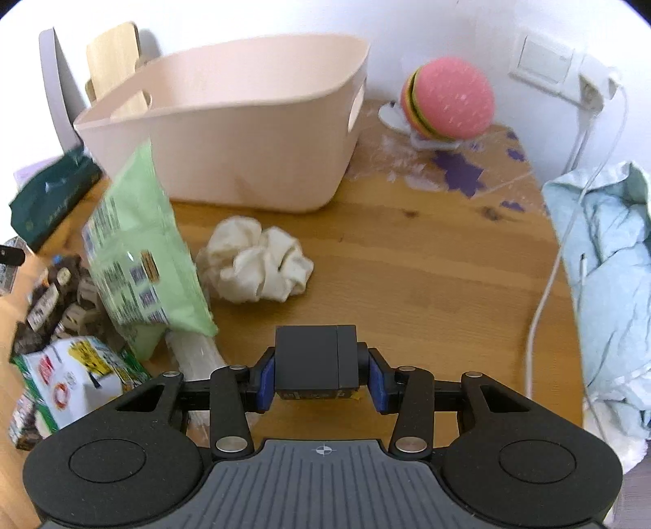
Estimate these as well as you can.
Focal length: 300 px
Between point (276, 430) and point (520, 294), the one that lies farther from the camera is point (520, 294).
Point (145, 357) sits 186 mm from the camera.
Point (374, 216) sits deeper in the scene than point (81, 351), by 117 mm.
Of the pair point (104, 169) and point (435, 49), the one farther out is point (435, 49).
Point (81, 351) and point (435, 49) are 468 mm apart.
